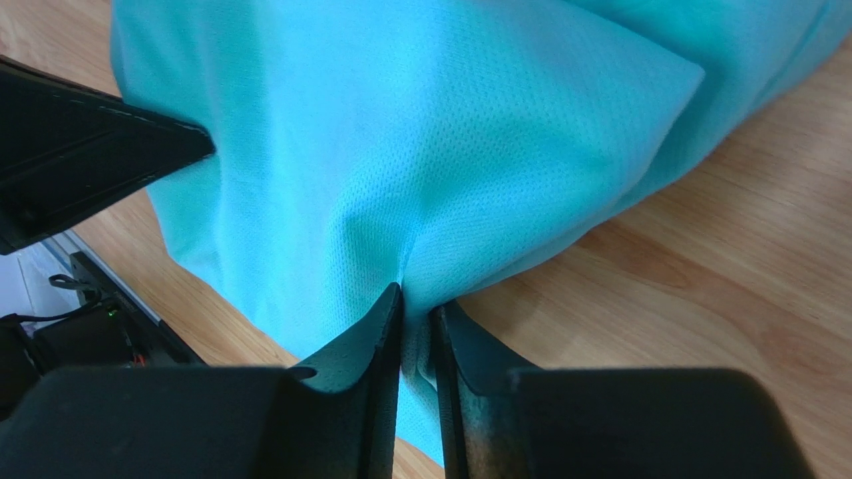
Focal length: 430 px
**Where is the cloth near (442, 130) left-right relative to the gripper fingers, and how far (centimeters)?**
0.7 centimetres to the right

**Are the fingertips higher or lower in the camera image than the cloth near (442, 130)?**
lower

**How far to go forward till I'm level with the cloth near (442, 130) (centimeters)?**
roughly 2.3 centimetres

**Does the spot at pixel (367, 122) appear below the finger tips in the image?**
no

